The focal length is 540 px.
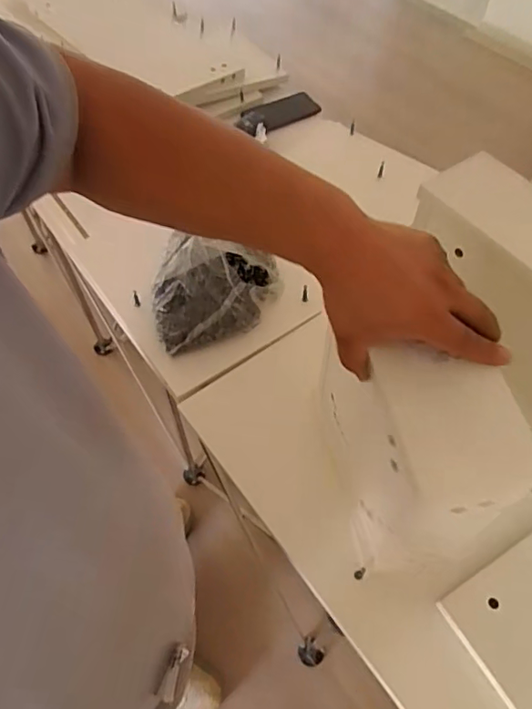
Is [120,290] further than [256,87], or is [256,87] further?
[256,87]

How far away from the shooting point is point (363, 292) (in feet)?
1.392

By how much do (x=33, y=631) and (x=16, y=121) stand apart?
0.301m

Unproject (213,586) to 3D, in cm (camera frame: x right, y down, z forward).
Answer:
(-13.7, 60.7, 141.6)

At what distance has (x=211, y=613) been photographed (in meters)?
1.378

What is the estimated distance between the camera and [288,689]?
1280mm

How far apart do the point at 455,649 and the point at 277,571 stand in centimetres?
88.7

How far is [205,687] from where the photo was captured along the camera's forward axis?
1.272 m

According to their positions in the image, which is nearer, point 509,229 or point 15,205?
point 15,205

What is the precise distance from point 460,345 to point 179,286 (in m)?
0.490

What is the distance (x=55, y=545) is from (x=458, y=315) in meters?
0.336

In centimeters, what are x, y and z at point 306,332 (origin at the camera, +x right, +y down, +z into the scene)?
(6.6, -3.7, 88.6)

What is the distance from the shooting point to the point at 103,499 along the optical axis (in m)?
0.375

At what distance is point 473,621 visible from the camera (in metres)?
0.600

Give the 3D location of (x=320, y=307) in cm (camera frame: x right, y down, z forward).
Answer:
(8.8, -7.6, 87.7)

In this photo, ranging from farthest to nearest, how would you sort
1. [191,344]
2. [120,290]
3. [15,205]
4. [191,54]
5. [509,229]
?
[191,54] → [120,290] → [191,344] → [509,229] → [15,205]

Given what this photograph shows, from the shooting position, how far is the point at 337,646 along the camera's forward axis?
1.321m

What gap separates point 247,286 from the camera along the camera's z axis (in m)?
0.794

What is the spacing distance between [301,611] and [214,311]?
918 millimetres

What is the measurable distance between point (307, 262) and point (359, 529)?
0.345 metres

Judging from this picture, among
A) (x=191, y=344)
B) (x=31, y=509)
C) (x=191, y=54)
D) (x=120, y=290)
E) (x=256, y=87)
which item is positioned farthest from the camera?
(x=191, y=54)

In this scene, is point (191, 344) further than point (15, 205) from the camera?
Yes

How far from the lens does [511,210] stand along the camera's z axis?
0.599 metres
